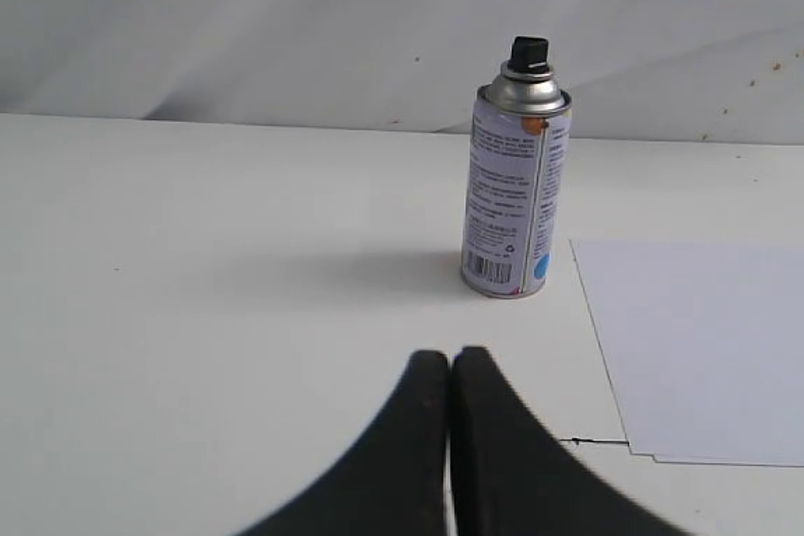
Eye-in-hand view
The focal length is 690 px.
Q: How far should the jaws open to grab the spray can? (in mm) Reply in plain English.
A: Maybe 57 mm.
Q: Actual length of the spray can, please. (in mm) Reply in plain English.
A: That's around 165 mm.
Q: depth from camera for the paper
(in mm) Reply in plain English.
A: It's about 427 mm away.
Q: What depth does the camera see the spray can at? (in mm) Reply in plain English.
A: Its depth is about 418 mm.
